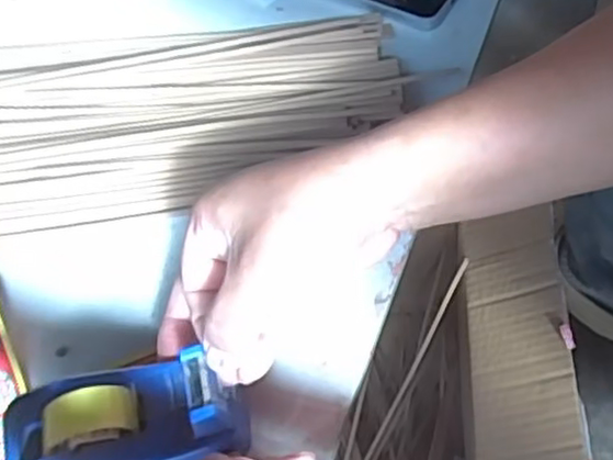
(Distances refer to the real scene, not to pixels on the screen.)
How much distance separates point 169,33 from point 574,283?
0.517m

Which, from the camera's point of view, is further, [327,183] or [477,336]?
[477,336]

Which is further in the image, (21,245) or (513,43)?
(513,43)

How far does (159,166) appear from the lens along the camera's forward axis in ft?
1.568

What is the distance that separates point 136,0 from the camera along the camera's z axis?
0.593 metres

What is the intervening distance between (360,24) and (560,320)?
0.288 m

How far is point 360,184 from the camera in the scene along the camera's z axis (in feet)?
1.091

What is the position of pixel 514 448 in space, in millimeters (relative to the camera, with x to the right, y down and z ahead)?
(162, 169, 529)

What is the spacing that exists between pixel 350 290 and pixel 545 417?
21.8 centimetres

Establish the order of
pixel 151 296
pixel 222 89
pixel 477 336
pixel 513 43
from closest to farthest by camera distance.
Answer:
pixel 151 296 → pixel 222 89 → pixel 477 336 → pixel 513 43

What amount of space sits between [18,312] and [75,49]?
8.38 inches

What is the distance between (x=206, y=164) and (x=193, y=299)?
128 millimetres

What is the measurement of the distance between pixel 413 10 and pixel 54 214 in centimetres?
28.9

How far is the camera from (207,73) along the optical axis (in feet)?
1.701

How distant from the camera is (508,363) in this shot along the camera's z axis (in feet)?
1.850

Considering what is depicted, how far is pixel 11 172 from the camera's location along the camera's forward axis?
495 mm

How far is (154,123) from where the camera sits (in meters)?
0.491

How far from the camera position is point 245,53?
52.4 cm

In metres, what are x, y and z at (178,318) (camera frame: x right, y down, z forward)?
(-0.065, 0.047, 0.402)

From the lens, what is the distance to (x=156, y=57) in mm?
540

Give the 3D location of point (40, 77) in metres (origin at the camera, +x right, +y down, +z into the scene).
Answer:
(-0.183, -0.110, 0.541)

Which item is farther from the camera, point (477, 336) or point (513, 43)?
point (513, 43)

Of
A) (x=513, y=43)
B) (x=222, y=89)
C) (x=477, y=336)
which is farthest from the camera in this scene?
(x=513, y=43)
